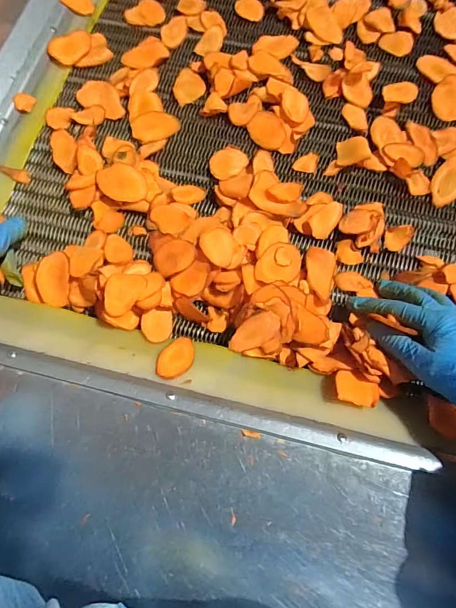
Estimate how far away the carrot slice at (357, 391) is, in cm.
35.7
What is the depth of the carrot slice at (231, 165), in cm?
46.6
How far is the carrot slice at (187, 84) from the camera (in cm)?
50.1
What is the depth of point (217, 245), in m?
0.40
